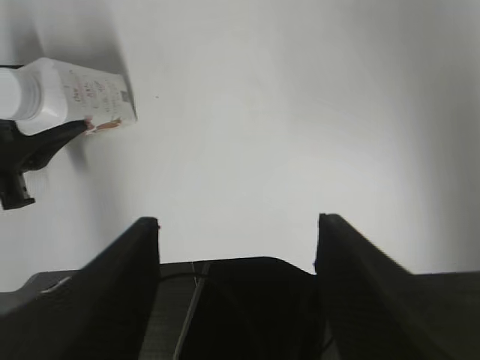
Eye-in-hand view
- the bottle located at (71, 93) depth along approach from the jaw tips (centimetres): 20.9
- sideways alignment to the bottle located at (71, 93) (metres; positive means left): +0.134
